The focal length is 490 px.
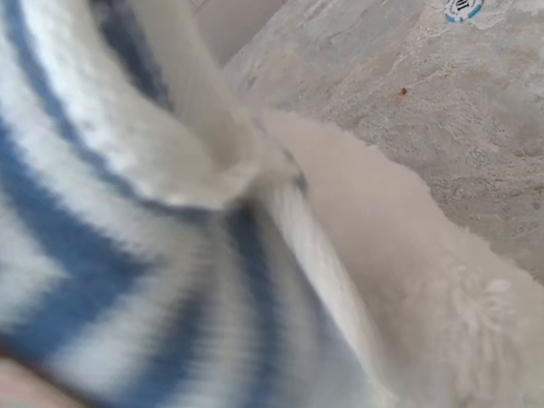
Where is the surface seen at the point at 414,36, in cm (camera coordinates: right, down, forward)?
(14.4, -15.9, 47.9)

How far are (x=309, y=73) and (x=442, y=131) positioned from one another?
205 millimetres

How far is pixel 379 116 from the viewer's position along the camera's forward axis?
0.46 metres

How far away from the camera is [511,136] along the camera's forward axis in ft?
1.16

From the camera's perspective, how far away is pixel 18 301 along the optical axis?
100 mm

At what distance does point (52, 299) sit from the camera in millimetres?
100

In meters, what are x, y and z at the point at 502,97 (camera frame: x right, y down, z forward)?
(0.190, -0.082, 0.373)

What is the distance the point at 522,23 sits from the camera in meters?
0.40

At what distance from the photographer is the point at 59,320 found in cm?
10.2

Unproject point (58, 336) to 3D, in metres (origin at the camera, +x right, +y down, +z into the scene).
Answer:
(-0.036, 0.022, 0.104)

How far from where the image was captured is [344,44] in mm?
543

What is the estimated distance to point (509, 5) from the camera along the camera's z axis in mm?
415

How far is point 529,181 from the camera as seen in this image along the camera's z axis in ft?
1.06
